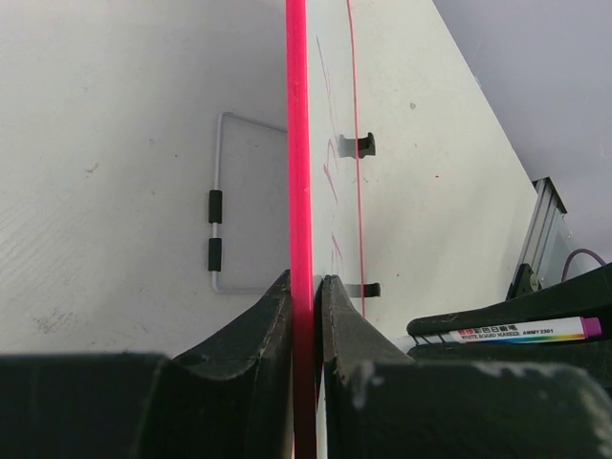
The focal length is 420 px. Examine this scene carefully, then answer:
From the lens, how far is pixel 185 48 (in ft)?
1.127

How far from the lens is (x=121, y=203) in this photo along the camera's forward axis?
296mm

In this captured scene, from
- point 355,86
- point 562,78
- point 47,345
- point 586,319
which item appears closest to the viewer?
point 586,319

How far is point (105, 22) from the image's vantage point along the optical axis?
0.307 metres

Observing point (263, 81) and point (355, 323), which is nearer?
point (355, 323)

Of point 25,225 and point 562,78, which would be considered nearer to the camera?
point 25,225

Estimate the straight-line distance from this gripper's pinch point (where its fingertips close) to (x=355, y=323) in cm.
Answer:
5.7

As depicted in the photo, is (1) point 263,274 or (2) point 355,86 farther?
(2) point 355,86

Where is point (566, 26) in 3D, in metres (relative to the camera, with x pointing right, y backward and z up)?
(0.376, -0.577, 0.293)

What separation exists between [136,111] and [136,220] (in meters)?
0.082

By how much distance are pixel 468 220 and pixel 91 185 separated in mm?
476

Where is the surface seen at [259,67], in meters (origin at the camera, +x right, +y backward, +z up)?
(-0.043, -0.388, 0.150)

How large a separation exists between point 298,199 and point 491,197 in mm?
593

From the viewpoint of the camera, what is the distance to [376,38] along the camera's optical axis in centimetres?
50.4

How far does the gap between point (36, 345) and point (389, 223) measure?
34.6 centimetres

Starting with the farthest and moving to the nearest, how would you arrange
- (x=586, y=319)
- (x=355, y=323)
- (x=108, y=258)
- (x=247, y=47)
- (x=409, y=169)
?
1. (x=409, y=169)
2. (x=247, y=47)
3. (x=108, y=258)
4. (x=586, y=319)
5. (x=355, y=323)

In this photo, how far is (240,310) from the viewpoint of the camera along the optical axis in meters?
0.341

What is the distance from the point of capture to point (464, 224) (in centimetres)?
57.2

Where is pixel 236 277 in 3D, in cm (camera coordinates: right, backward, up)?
(-5.6, -34.3, -4.0)

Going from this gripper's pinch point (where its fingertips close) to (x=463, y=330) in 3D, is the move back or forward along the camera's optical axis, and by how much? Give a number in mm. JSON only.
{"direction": "forward", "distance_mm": 75}

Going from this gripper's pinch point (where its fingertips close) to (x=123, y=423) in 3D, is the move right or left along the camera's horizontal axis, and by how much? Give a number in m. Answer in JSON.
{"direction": "left", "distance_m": 0.016}

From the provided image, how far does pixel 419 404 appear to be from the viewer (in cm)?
3.1

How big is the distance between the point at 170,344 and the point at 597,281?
10.69 inches

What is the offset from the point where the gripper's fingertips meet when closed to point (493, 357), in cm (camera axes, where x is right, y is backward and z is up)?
(9.6, -6.1, -4.8)

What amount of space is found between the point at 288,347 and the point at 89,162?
0.249 m

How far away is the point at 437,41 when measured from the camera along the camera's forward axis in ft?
1.954

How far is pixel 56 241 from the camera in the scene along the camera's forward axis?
26.9 centimetres
